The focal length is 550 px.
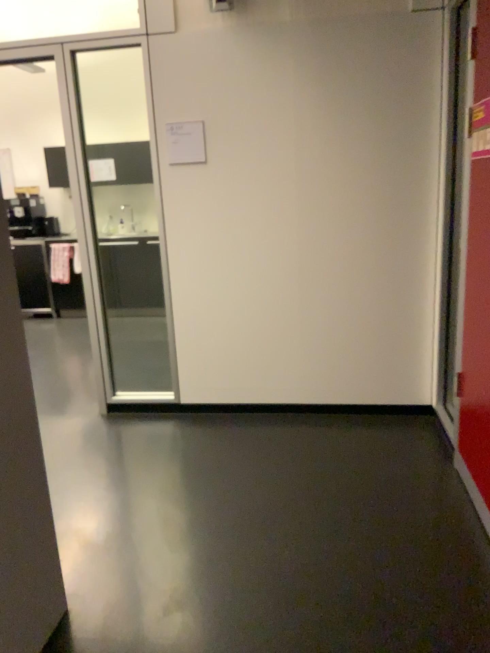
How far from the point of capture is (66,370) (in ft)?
14.7

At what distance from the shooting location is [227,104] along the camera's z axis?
9.58 feet

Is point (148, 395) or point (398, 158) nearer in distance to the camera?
point (398, 158)

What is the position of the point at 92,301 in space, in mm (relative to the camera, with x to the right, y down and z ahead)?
(-909, -110, 3285)

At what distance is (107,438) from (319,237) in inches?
64.4

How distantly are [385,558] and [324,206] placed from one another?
5.84ft

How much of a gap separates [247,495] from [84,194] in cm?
190

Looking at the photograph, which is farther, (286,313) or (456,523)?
(286,313)

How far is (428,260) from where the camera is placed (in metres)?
2.97

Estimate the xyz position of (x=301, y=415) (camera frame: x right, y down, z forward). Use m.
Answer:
(0.35, 0.58, 3.32)

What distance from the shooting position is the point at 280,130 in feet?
9.57

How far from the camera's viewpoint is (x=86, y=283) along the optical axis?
10.6ft

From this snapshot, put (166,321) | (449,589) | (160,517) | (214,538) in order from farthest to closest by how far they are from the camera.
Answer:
(166,321)
(160,517)
(214,538)
(449,589)

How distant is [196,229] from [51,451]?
4.80 ft

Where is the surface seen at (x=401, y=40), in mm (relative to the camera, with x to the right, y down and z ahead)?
(780, -1387, 2734)

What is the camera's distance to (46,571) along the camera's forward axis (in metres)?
1.74

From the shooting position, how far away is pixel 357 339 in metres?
3.14

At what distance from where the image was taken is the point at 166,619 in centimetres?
177

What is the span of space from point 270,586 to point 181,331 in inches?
66.1

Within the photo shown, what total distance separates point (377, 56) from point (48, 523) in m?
2.57

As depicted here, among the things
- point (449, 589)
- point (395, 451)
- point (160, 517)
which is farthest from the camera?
point (395, 451)

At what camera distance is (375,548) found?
2.06 meters

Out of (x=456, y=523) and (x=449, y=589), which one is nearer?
(x=449, y=589)
